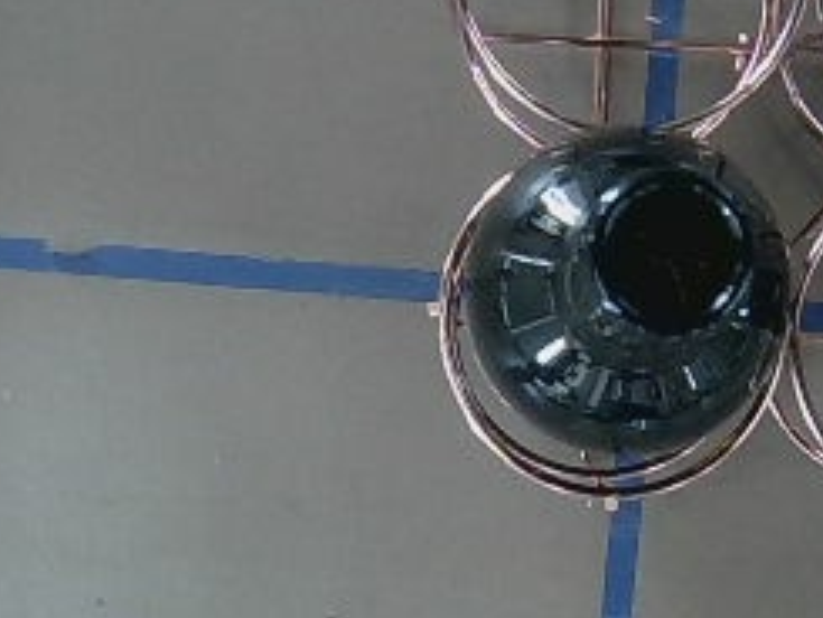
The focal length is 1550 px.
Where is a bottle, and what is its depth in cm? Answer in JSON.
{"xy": [629, 267], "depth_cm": 24.0}
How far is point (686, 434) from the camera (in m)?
0.34
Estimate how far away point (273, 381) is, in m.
0.50
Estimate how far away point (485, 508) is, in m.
0.50
